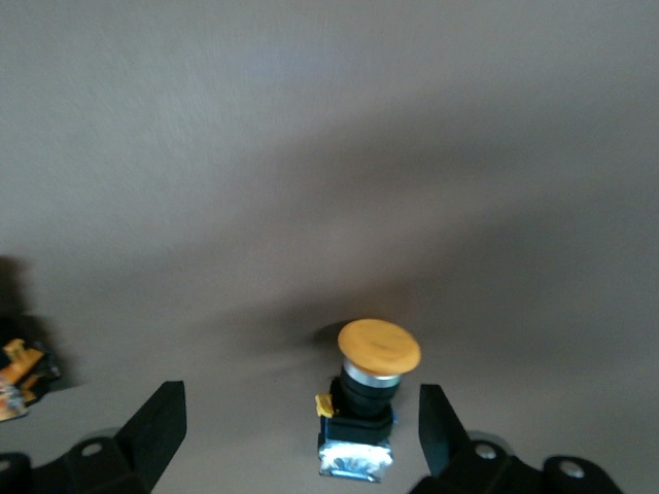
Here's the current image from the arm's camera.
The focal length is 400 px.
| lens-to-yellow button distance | 19 cm |
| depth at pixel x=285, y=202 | 19 cm |
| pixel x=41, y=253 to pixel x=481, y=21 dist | 23 cm |
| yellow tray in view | N |
